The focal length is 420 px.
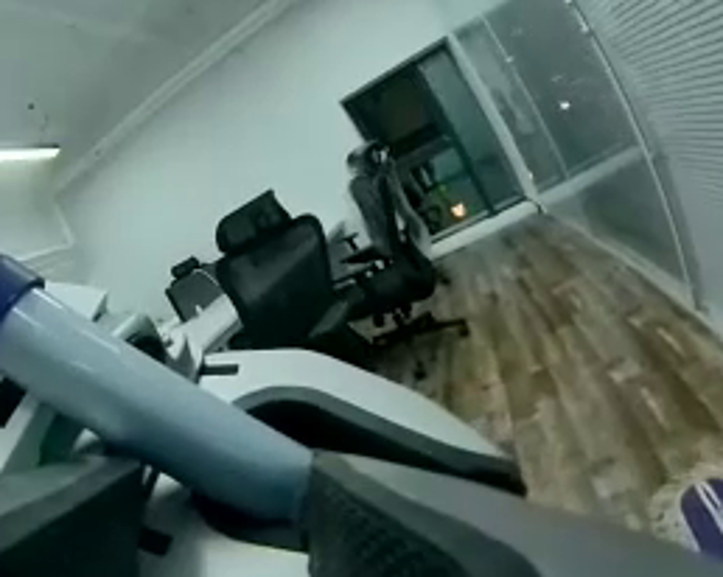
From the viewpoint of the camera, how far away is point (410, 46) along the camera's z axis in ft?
12.403

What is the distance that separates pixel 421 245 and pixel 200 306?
189.6 cm

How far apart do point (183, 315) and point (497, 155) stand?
133.35 inches

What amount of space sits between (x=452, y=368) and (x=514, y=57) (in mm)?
1774

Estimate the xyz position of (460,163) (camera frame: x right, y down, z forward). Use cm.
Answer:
(102.6, -121.7, 429.5)

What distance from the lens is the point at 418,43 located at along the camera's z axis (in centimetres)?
376.7

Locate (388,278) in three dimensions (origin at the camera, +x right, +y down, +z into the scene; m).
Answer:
(0.143, -0.052, 2.333)

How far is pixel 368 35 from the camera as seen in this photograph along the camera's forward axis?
12.296 ft

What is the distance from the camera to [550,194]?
11.189 feet

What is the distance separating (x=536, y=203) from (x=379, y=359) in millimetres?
2455

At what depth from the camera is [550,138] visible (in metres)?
2.606

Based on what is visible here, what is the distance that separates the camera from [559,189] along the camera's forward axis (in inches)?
120.71

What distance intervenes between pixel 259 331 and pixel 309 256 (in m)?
0.387

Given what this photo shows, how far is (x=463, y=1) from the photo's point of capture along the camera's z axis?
8.489ft

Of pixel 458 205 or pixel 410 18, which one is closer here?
pixel 410 18

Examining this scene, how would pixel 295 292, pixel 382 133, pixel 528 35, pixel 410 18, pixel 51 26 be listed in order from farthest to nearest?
pixel 382 133
pixel 410 18
pixel 51 26
pixel 528 35
pixel 295 292

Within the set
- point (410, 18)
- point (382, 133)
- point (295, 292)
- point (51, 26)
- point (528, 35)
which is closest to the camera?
point (295, 292)

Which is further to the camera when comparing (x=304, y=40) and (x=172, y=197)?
(x=172, y=197)

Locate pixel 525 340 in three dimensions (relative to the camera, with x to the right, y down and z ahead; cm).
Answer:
(80.6, 25.3, 216.1)

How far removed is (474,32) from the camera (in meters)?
2.818

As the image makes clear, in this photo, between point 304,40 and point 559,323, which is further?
point 304,40

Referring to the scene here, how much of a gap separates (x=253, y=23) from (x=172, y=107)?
1.290 metres

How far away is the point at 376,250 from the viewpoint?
316.2 centimetres
